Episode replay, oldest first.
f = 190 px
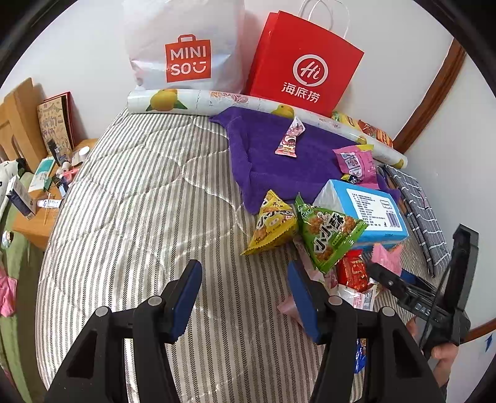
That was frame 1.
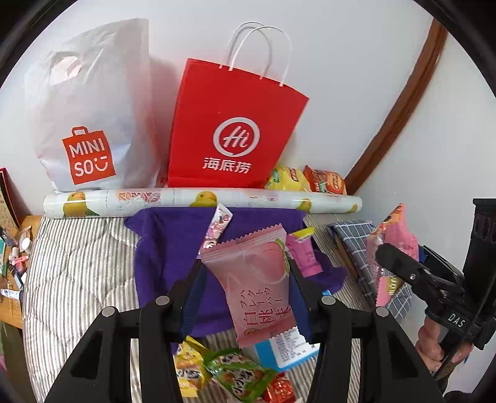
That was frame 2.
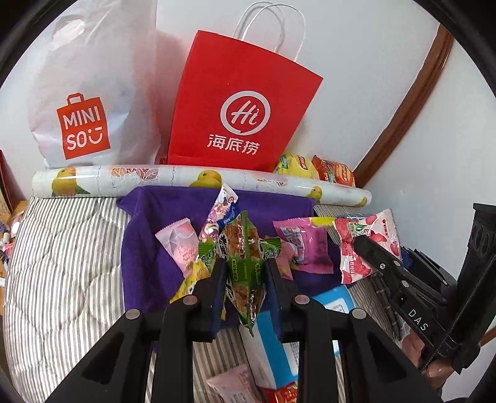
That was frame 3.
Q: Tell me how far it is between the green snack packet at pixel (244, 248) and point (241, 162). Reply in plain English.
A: It comes to 27.9 cm.
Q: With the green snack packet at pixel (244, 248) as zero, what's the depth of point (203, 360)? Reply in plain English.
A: About 5.4 cm.
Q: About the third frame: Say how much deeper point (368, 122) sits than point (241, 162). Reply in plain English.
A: Something like 11.8 cm.
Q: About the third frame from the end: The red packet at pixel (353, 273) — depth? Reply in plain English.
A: The camera is 19.8 cm from the red packet at pixel (353, 273).
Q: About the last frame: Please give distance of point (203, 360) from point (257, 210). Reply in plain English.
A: Roughly 26.3 cm in a straight line.
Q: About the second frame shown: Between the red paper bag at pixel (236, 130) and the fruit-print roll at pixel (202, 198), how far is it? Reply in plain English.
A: They're about 13.6 cm apart.
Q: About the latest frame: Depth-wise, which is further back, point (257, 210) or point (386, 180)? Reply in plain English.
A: Point (386, 180) is farther.
